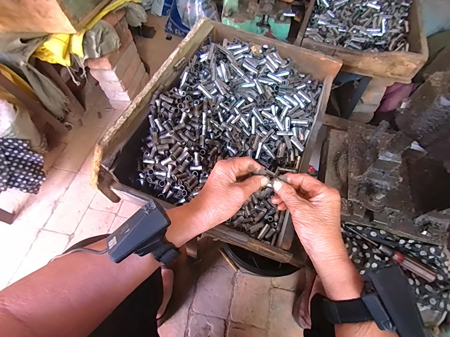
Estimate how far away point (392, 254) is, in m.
0.393
